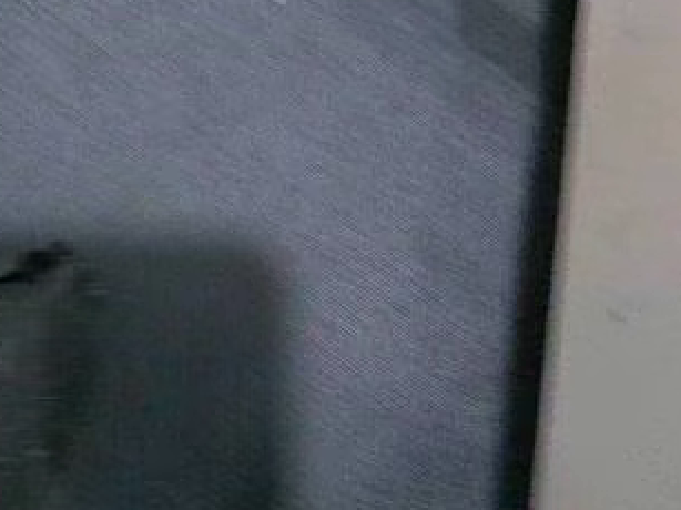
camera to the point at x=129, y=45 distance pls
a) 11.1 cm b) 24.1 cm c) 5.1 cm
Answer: a)
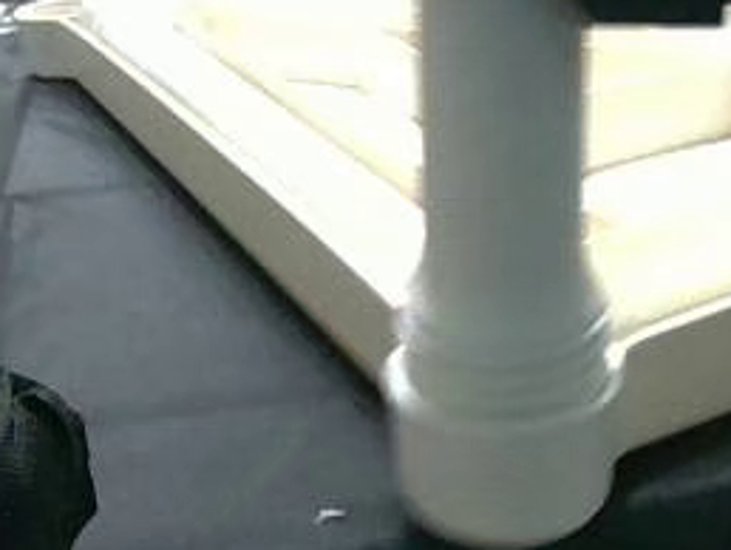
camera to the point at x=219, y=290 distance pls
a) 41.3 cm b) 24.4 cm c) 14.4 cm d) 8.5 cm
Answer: a)
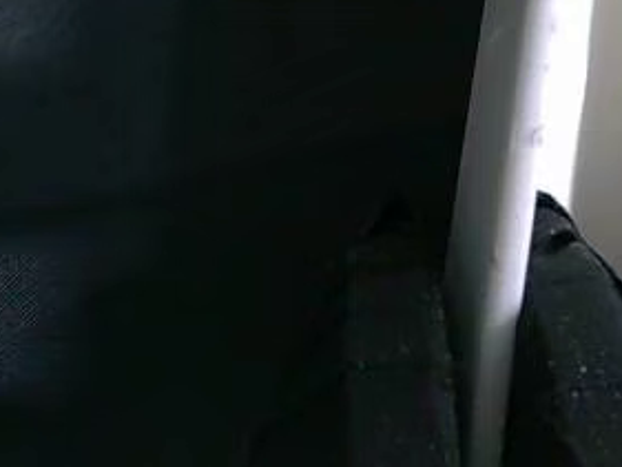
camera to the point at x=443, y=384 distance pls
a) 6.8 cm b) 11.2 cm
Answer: a)
